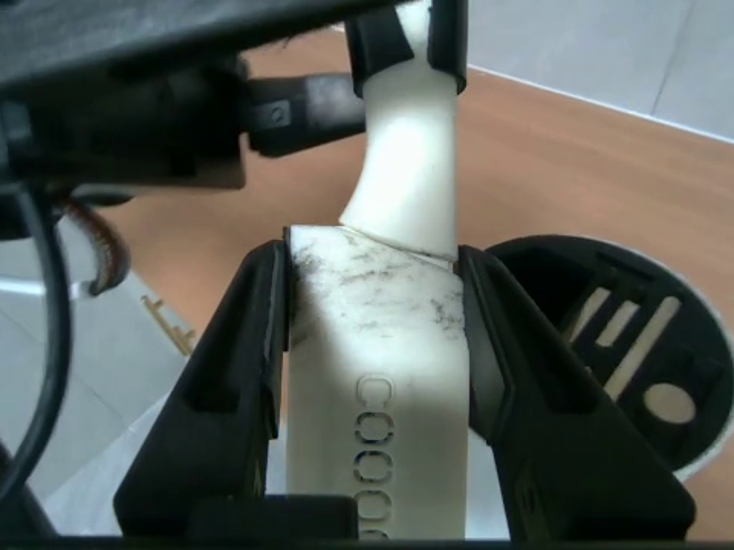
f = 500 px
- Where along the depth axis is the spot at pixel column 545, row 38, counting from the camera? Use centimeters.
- 69.6cm
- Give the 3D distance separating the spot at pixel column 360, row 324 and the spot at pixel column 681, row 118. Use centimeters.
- 68.8cm
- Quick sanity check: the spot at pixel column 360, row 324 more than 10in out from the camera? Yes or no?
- No
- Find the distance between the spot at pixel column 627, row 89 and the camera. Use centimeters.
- 66.8cm
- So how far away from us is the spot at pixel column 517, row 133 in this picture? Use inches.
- 27.8in
